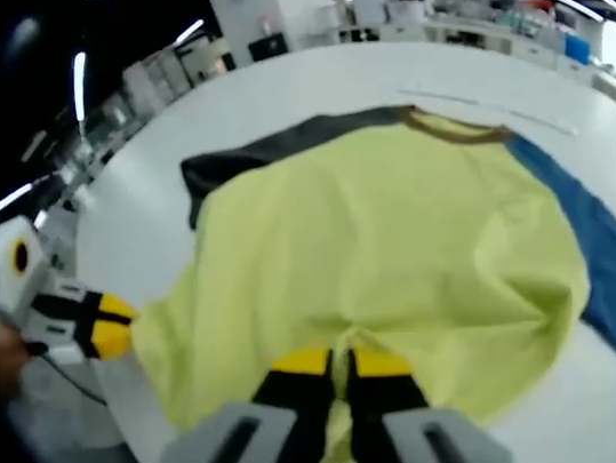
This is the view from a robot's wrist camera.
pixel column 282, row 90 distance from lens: 0.477 metres
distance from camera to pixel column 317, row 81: 0.454 metres
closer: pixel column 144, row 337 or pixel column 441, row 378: pixel column 441, row 378
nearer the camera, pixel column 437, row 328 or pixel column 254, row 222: pixel column 437, row 328
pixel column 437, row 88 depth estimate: 0.295 metres
